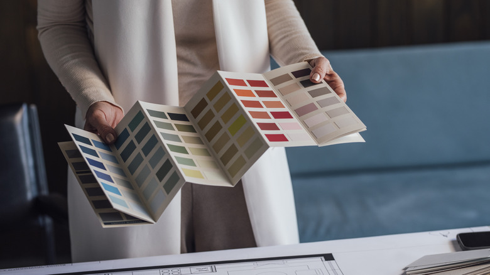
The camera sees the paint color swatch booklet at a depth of 1.5 meters.
